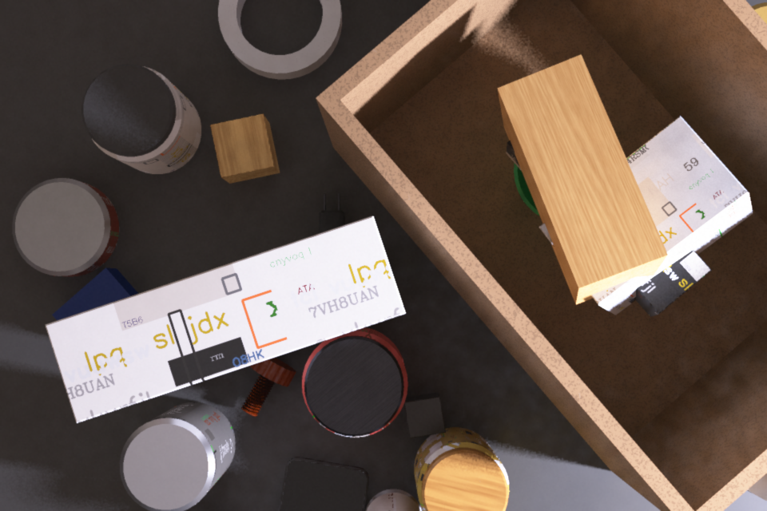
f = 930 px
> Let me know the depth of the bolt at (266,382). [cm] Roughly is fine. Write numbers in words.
Eighty-one centimetres
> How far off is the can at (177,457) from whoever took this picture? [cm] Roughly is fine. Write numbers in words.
Seventy-two centimetres
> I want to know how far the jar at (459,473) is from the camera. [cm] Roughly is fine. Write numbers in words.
Seventy-two centimetres
